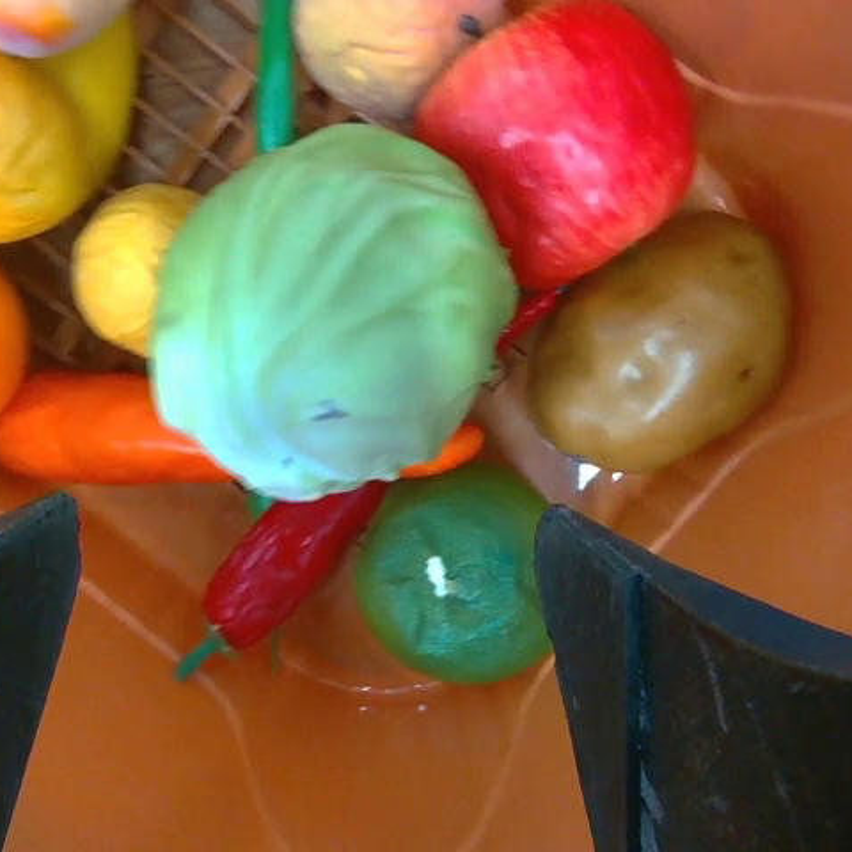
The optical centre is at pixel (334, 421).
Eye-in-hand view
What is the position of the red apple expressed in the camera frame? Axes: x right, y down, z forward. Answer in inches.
[2.2, -3.1, 7.6]
